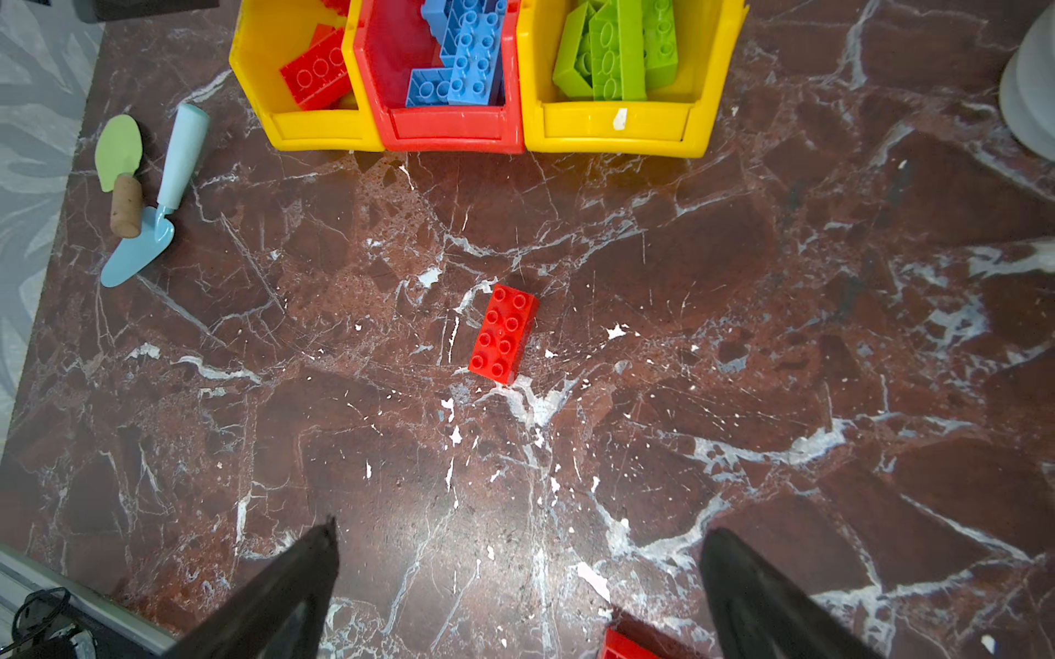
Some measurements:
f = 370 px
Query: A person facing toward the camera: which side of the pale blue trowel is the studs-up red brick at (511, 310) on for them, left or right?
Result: Left
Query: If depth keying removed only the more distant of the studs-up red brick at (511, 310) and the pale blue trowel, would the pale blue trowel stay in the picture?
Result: No
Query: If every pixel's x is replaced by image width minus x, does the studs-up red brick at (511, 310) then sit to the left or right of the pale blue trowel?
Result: Left
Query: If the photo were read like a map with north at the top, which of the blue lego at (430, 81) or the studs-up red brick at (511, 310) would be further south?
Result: The studs-up red brick
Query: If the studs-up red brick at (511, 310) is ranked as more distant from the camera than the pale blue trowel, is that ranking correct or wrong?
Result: Wrong
